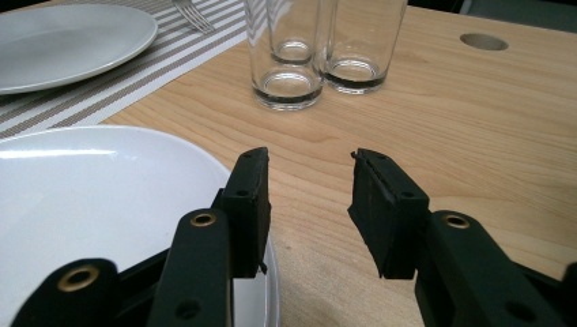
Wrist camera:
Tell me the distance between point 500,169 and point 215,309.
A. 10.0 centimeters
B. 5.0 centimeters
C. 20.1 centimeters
C. 20.1 centimeters
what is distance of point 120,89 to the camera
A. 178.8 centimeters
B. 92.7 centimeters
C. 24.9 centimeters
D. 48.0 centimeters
C. 24.9 centimeters
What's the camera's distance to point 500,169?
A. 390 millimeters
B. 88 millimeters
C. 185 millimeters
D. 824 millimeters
C. 185 millimeters
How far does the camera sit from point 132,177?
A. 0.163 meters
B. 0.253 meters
A. 0.163 meters
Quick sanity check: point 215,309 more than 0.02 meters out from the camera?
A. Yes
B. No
A. Yes
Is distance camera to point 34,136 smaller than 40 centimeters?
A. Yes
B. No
A. Yes
